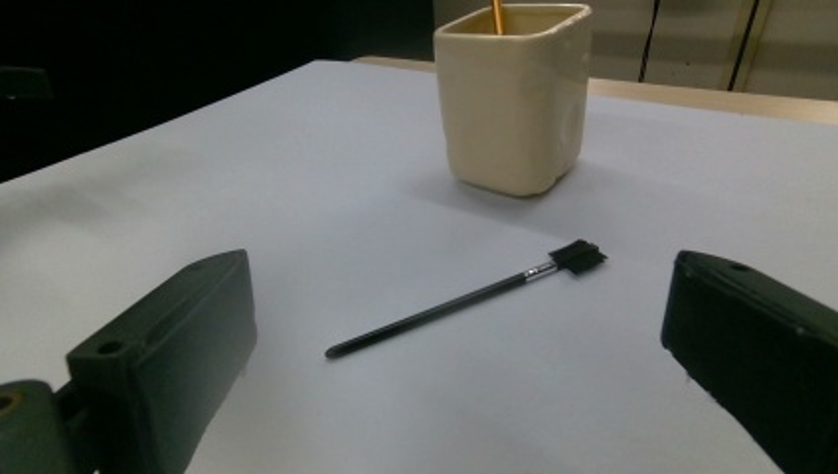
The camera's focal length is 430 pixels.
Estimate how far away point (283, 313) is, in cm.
24.9
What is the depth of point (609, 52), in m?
1.393
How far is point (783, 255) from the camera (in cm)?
22.8
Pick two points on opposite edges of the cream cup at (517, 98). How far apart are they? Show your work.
Actual size ≈ 9.8 cm
Edges: (439, 95), (585, 102)
Size in pixels = √((585 − 439)² + (102 − 95)²) = 146 px
